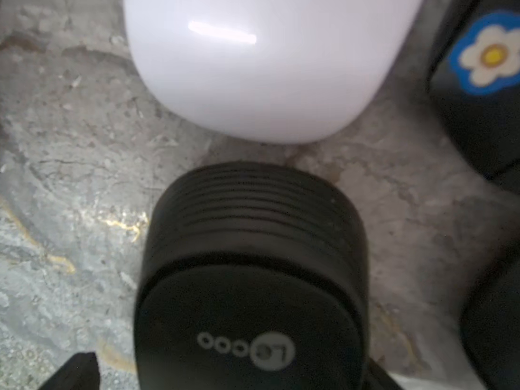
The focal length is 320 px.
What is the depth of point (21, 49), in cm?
8.9
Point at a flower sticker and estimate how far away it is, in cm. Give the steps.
Pixel: (494, 59)
Endpoints: (487, 14), (512, 85)
Apparent size = √((512 − 487)² + (85 − 14)²) = 75 px
Actual size ≈ 1.3 cm
Depth = focal length × actual size ÷ apparent size = 320 × 1.3 ÷ 75 = 5.5 cm
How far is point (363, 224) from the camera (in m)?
0.083
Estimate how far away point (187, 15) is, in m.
0.060
